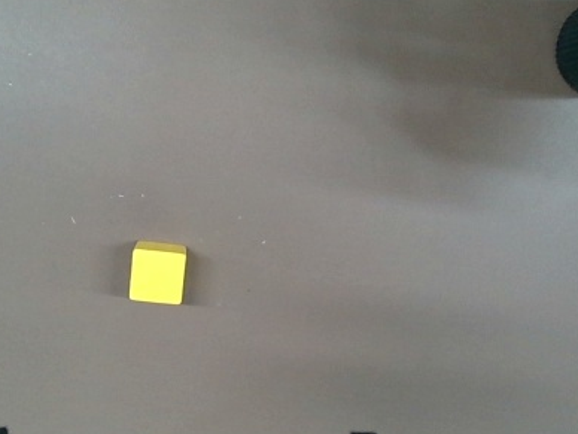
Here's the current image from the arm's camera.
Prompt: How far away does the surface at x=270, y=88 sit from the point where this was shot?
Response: 22.5 in.

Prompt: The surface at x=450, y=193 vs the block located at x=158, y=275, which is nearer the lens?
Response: The block located at x=158, y=275.

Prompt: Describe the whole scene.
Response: A yellow block sits on a plain grayish-brown surface, seen from above, with a few tiny pale specks scattered around. Part of a dark, rounded object shows at the upper right edge, and soft shadows fall across the surface. Small dark bits also peek in along the bottom edge.

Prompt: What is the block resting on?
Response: A plain grayish-brown surface.

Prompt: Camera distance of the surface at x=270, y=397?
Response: 24.1 in.

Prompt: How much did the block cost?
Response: Can't tell from the photo.

